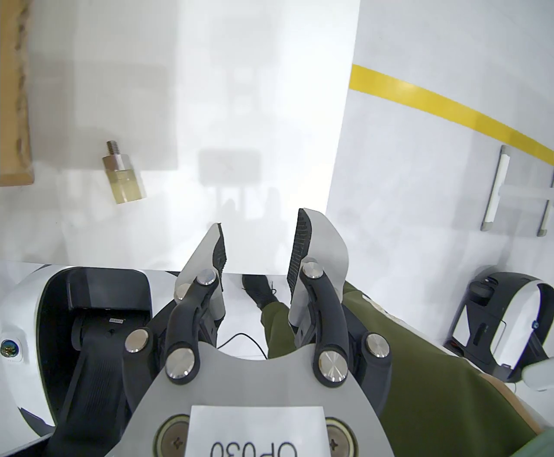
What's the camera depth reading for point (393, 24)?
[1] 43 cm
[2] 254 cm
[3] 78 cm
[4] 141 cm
3

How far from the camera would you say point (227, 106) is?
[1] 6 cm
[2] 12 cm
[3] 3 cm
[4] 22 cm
4

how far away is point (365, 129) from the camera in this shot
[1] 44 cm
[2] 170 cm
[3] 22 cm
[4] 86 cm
4

